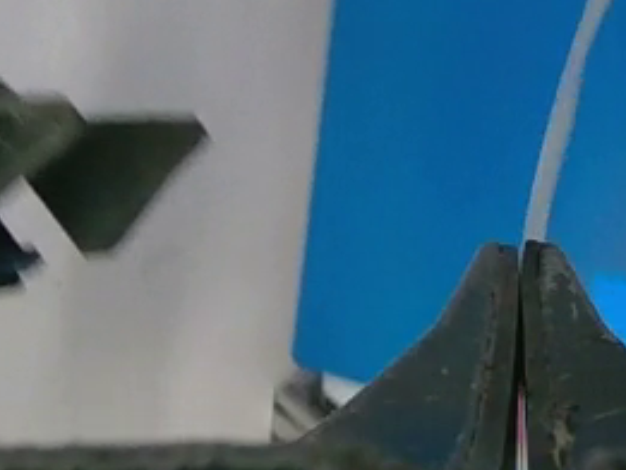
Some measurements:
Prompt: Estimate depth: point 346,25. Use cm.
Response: 58.4 centimeters

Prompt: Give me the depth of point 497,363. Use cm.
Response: 9.6 centimeters

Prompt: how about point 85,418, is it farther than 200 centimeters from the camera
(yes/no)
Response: no

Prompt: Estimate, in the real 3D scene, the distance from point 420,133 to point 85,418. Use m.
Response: 0.455 meters

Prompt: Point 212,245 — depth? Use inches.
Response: 35.6 inches

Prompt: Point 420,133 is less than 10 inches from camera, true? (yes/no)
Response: no

